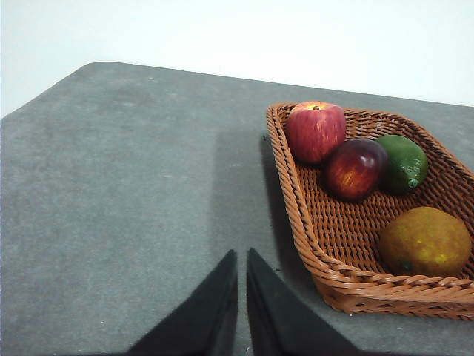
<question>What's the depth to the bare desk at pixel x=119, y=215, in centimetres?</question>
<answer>31.2 cm</answer>
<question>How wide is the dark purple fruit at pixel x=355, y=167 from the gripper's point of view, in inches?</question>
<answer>2.7 in</answer>
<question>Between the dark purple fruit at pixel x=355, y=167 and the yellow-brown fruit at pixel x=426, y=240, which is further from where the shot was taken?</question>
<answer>the dark purple fruit</answer>
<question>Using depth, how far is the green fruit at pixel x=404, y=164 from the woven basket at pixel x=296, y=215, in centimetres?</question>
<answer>17.3 cm</answer>
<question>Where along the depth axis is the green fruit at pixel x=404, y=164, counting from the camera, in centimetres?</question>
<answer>34.9 cm</answer>
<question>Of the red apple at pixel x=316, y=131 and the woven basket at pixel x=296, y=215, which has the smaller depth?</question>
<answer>the woven basket</answer>
